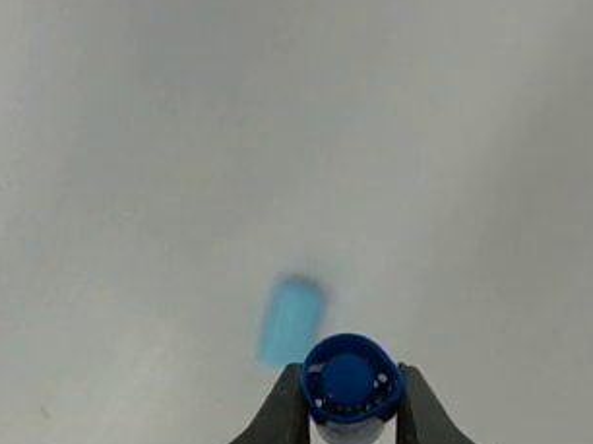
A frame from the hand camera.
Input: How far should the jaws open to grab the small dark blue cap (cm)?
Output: 1.7
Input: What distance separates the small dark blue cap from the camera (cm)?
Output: 12.7
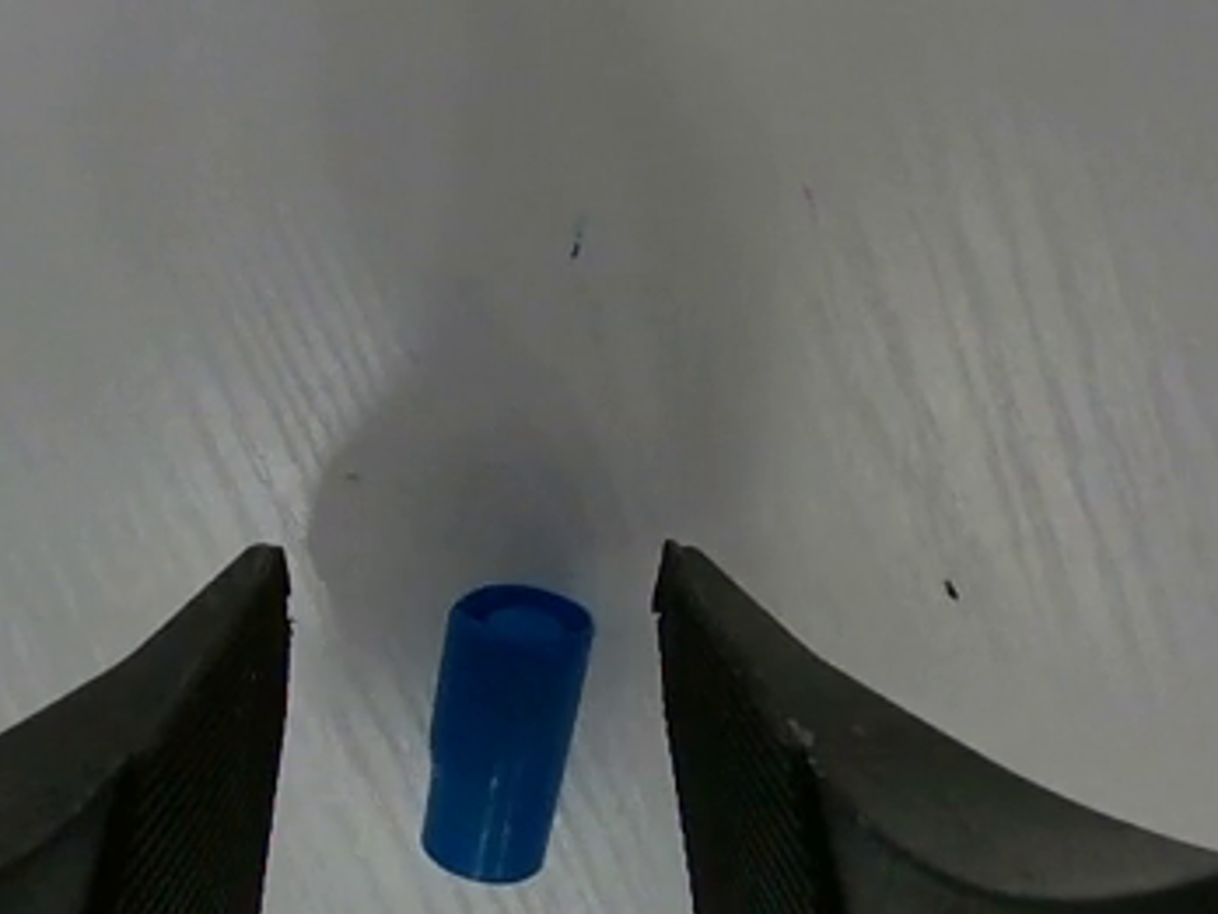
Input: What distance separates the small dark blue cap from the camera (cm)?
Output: 15.0
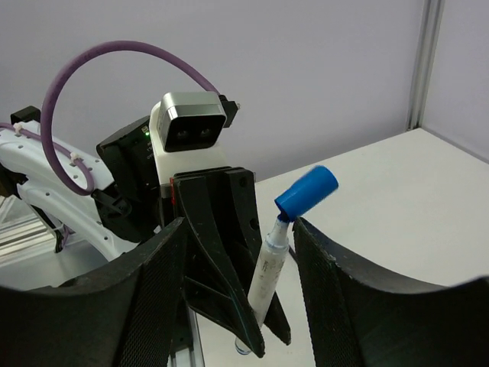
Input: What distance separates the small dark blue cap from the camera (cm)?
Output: 13.3
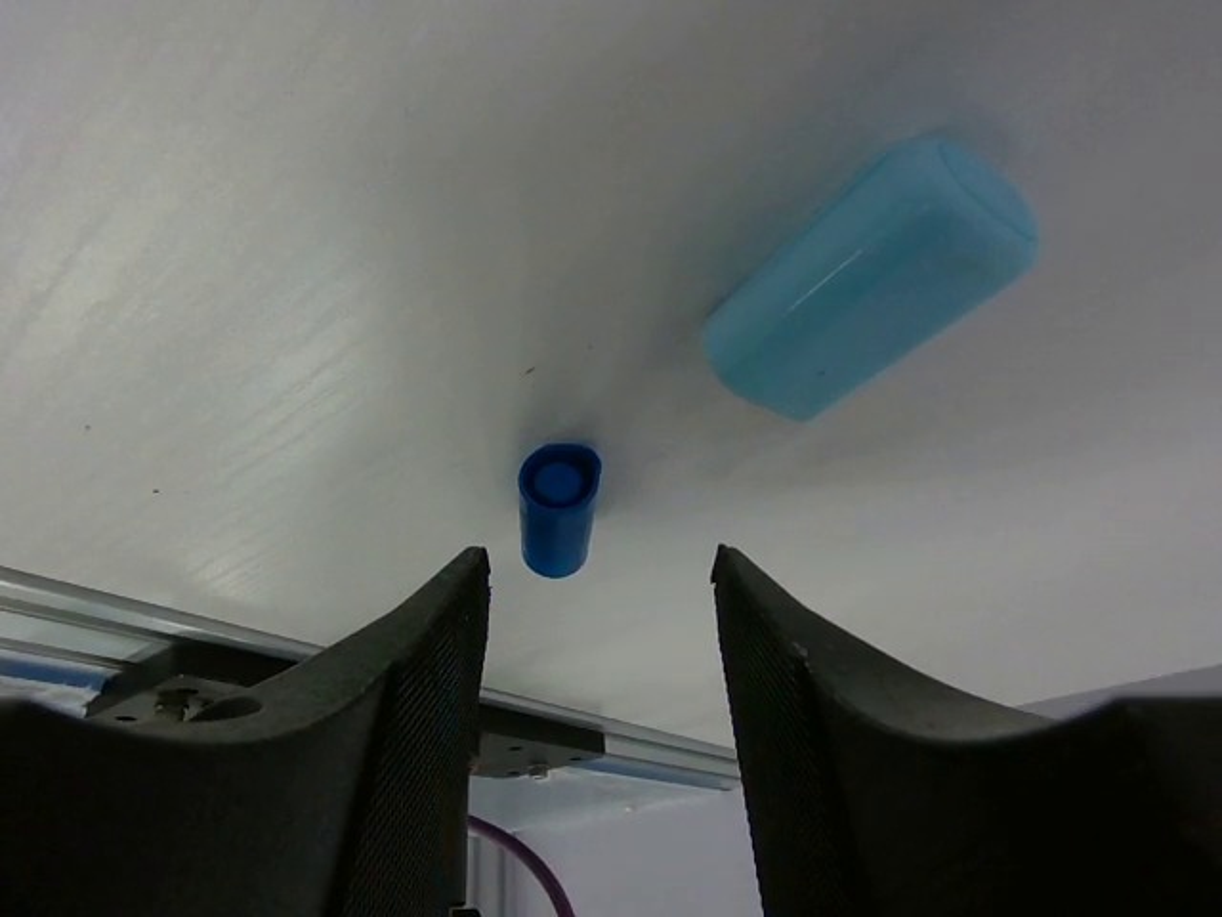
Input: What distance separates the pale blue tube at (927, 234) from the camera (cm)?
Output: 8.7
